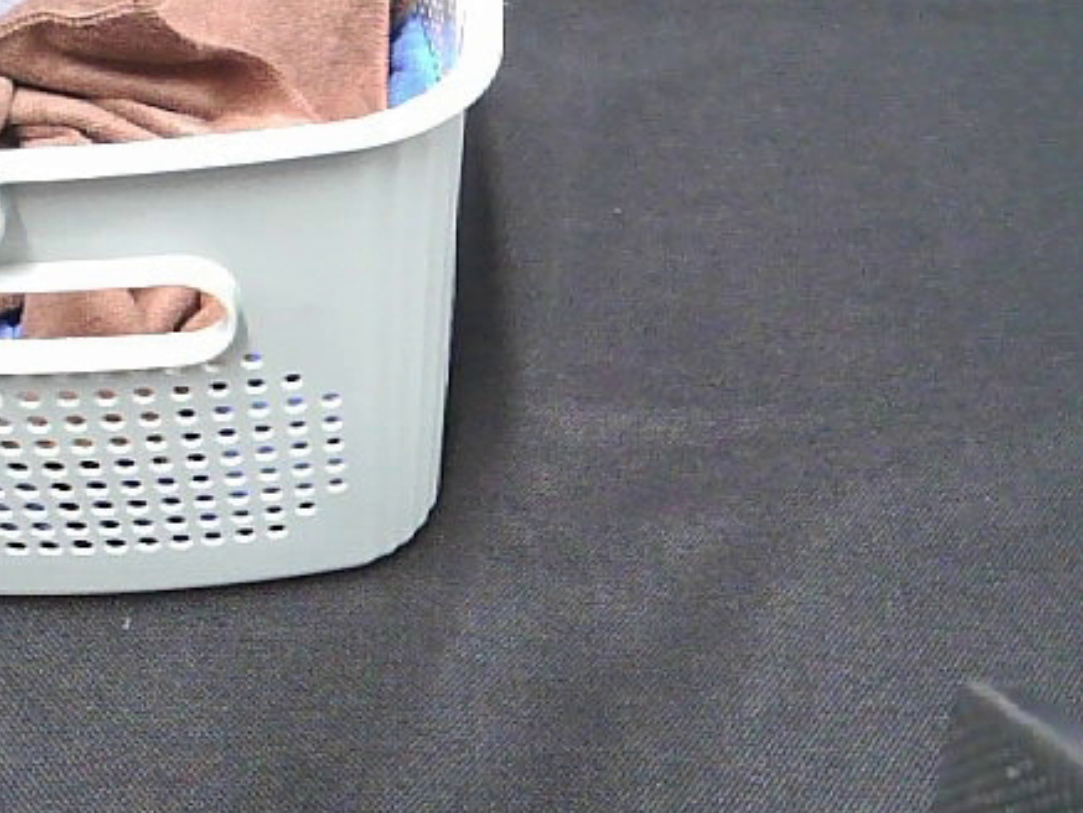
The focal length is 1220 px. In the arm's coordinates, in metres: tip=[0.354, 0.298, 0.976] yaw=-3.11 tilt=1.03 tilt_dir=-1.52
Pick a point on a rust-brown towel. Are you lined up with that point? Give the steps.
Rust-brown towel: at (144, 48)
Going straight down, the gripper lands: below the picture
Offset right in the picture ≈ -0.112 m
Offset up in the picture ≈ 0.334 m
Picture right, in the arm's axes = (cos(yaw), sin(yaw)) = (cos(-3.11), sin(-3.11)) = (-1.000, -0.032)
Picture up, in the arm's axes = (-sin(yaw), cos(yaw)) = (0.032, -1.000)
Move = offset right * picture right + offset up * picture up = -0.112 * (-1.000, -0.032) + 0.334 * (0.032, -1.000) = (0.123, -0.330) m
New position = tip + move = (0.354, 0.298) + (0.123, -0.330) = (0.477, -0.032) m
Distance to move = sqrt(0.123^2 + (-0.330)^2) = 0.352 m
Lined up (within 0.02 m)? 0.352 >= 0.02, so no
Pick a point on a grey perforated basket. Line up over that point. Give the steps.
Grey perforated basket: at (120, 459)
Going straight down, the gripper lands: below the picture
Offset right in the picture ≈ -0.098 m
Offset up in the picture ≈ 0.170 m
Picture right, in the arm's axes = (cos(yaw), sin(yaw)) = (cos(-3.11), sin(-3.11)) = (-1.000, -0.032)
Picture up, in the arm's axes = (-sin(yaw), cos(yaw)) = (0.032, -1.000)
Move = offset right * picture right + offset up * picture up = -0.098 * (-1.000, -0.032) + 0.170 * (0.032, -1.000) = (0.103, -0.167) m
New position = tip + move = (0.354, 0.298) + (0.103, -0.167) = (0.457, 0.131) m
Distance to move = sqrt(0.103^2 + (-0.167)^2) = 0.196 m
Lined up already (within 0.02 m)? 0.196 >= 0.02, so no
